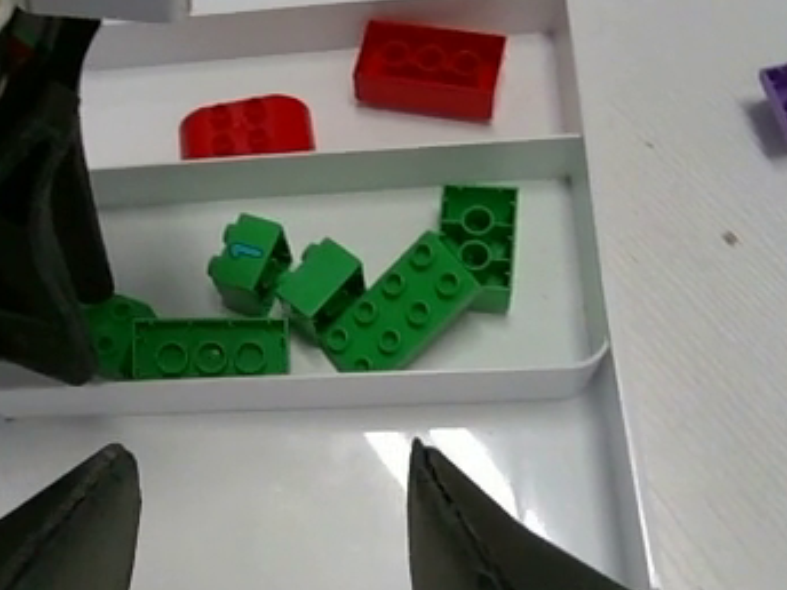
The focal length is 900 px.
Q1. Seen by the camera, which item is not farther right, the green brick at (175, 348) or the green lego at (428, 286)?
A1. the green brick

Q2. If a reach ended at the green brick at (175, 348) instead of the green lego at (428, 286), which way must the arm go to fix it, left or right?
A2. right

